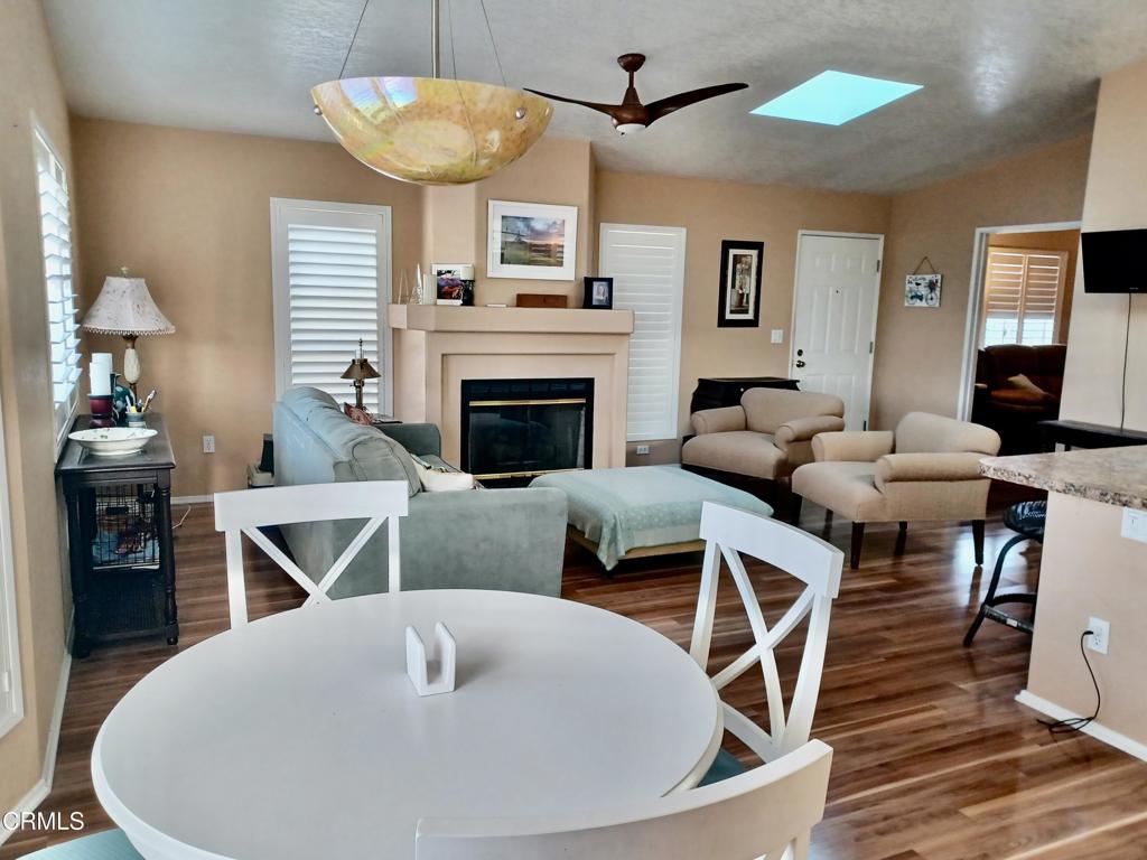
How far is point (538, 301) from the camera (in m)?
5.68
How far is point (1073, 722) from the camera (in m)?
2.79
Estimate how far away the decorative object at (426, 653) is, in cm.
145.2
